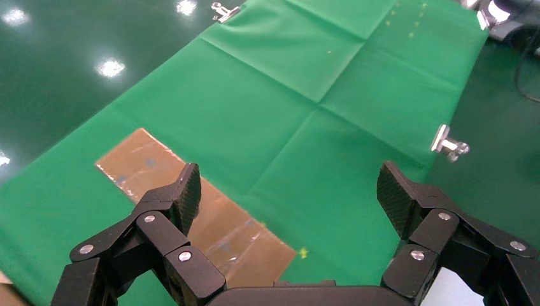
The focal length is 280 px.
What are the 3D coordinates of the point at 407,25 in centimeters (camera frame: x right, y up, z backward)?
(37.8, 36.1, -75.6)

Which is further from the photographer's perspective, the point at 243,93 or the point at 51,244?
the point at 243,93

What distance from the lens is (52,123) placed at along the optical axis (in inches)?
19.53

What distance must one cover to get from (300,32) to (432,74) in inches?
13.46

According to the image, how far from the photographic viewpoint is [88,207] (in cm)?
43.2

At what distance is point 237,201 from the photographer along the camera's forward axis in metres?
0.48

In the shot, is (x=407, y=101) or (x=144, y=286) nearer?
(x=144, y=286)

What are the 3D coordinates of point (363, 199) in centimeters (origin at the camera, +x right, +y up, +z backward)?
(17.1, -7.9, -51.2)

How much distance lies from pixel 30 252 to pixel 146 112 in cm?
27.9

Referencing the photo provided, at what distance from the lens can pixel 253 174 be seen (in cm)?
50.2

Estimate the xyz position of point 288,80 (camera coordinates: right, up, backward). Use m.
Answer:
(0.040, 0.167, -0.612)

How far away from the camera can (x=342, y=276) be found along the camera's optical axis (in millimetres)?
447

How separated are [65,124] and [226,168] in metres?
0.30

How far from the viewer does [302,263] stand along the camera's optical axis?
448 millimetres

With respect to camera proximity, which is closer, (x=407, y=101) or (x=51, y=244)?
(x=51, y=244)

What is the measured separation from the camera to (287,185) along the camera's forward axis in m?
0.50

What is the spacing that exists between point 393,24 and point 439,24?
0.460 feet

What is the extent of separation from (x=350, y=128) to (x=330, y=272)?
0.29 metres

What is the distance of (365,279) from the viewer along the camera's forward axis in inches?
17.68

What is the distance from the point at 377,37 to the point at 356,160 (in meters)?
0.38

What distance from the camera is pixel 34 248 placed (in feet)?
1.30
